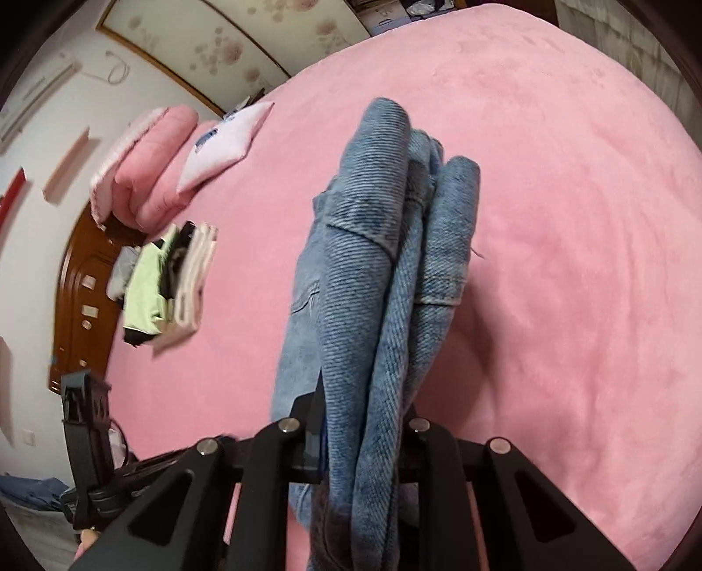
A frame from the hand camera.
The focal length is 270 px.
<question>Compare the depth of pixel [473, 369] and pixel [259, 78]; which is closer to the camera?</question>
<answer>Pixel [473, 369]</answer>
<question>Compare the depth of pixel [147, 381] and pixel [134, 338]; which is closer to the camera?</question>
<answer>Pixel [134, 338]</answer>
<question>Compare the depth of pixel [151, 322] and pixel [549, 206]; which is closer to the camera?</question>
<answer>Pixel [549, 206]</answer>
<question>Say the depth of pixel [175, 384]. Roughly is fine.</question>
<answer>47 cm</answer>
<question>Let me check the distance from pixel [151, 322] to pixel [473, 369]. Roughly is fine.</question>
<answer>58 cm</answer>
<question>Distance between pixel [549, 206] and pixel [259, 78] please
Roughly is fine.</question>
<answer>212 cm</answer>
